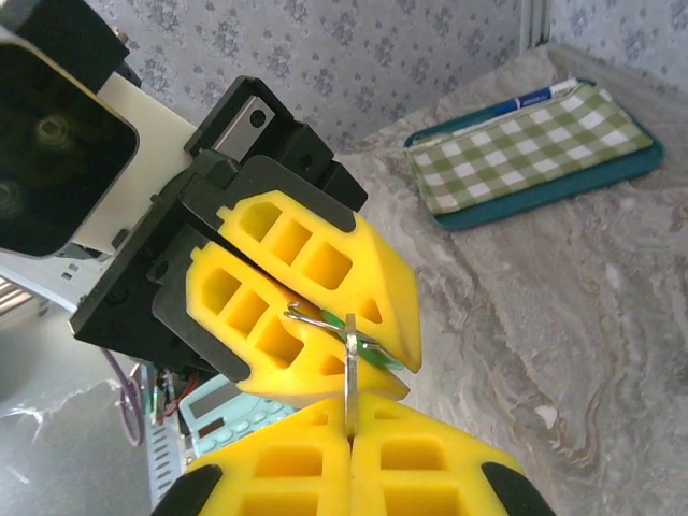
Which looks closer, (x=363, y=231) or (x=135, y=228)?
(x=363, y=231)

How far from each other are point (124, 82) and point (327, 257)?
0.078m

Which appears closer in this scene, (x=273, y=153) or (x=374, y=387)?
(x=374, y=387)

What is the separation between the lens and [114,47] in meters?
0.102

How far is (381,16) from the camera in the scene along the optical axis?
0.676 meters

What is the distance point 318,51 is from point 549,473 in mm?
649

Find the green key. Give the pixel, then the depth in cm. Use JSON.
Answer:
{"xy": [385, 359], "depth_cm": 10.0}

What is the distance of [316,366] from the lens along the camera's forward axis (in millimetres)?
100

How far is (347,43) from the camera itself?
2.244 ft

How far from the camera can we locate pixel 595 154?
560mm

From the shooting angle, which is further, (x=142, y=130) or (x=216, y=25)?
(x=216, y=25)

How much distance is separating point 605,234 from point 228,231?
0.518 m

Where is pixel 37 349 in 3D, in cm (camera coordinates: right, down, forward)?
(-49.3, 14.6, 66.4)

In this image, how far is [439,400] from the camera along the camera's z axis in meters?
0.444

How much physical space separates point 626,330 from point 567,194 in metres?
0.194

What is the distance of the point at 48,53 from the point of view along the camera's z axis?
0.299 ft

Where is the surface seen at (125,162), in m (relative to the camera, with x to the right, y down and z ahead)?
(-0.058, -0.025, 0.110)

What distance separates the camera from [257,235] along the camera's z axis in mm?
117
